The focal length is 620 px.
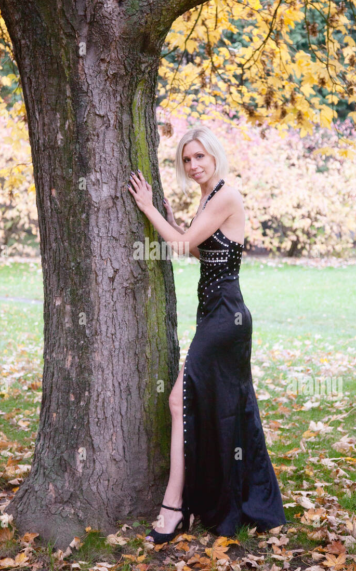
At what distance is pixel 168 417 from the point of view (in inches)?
145

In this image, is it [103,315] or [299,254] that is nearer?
[103,315]

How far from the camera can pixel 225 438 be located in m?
3.51

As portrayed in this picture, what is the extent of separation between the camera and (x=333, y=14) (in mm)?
5945

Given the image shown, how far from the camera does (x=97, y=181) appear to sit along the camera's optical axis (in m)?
3.33

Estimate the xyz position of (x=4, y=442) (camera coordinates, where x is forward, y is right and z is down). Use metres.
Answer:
(4.86, -1.37, 1.24)

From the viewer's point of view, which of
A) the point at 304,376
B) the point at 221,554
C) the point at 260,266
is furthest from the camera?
the point at 260,266

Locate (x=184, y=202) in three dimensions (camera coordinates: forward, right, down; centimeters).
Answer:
(2102, 21, -283)

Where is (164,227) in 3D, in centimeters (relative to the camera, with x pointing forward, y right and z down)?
(343, -8, -32)

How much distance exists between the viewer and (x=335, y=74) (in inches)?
224

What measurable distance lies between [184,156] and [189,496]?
2.02 metres

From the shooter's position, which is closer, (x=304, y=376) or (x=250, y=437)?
(x=250, y=437)

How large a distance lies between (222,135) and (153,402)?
16.5 meters

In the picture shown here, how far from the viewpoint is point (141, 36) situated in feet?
10.8

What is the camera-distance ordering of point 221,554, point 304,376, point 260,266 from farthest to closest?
point 260,266 → point 304,376 → point 221,554

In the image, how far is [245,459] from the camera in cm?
364

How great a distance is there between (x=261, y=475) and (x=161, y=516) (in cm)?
64

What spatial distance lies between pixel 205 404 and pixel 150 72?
191 cm

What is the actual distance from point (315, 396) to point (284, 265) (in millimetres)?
14390

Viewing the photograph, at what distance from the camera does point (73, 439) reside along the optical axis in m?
3.47

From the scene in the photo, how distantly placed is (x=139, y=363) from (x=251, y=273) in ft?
49.9

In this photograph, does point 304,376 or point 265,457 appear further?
point 304,376

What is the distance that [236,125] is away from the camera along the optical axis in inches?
291
